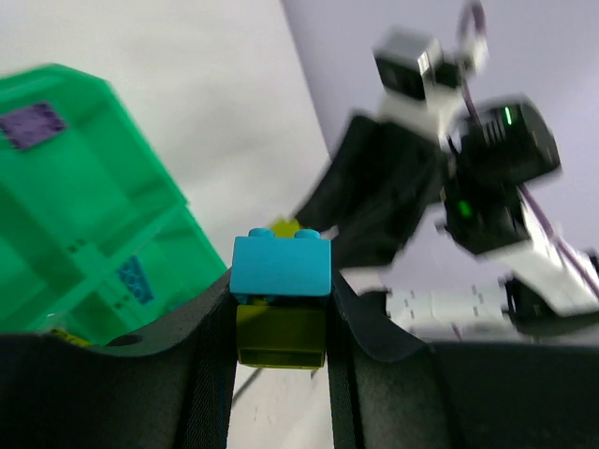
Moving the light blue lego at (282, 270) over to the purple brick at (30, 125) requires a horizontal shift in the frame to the left.
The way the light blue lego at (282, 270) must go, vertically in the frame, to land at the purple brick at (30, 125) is up.
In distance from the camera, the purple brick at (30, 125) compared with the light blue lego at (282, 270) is farther.
